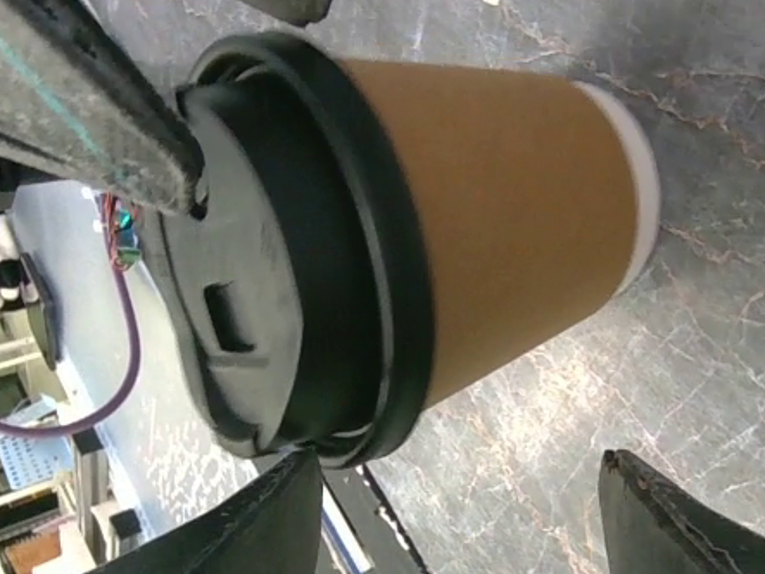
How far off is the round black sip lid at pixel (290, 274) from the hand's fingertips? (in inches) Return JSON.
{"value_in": 2.1}
